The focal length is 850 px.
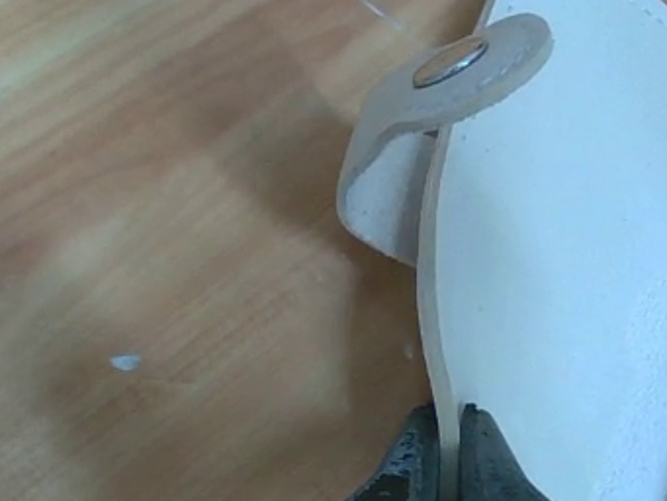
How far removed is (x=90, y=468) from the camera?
14.0 cm

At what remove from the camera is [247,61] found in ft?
0.48

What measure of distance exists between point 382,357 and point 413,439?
0.092 ft

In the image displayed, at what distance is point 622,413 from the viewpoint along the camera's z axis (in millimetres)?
154

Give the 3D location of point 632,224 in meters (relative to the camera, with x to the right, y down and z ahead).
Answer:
(0.057, -0.005, 0.155)

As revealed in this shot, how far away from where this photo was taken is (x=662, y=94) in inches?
6.16

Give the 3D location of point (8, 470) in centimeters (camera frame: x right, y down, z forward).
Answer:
(-5.0, 3.5, 13.8)

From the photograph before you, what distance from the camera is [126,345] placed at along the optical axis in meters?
0.14

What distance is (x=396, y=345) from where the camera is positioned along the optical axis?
149mm

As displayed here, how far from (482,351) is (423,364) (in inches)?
0.43

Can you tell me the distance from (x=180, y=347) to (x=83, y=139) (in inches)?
1.41

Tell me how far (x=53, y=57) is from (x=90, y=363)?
48 millimetres

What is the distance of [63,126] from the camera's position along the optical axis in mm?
141

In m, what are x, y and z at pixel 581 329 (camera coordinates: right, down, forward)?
(0.046, 0.015, 0.153)

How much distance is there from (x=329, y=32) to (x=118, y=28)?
0.03 meters

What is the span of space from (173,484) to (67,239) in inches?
1.69

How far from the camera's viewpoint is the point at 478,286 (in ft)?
0.49

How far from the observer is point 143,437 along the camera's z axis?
5.58 inches
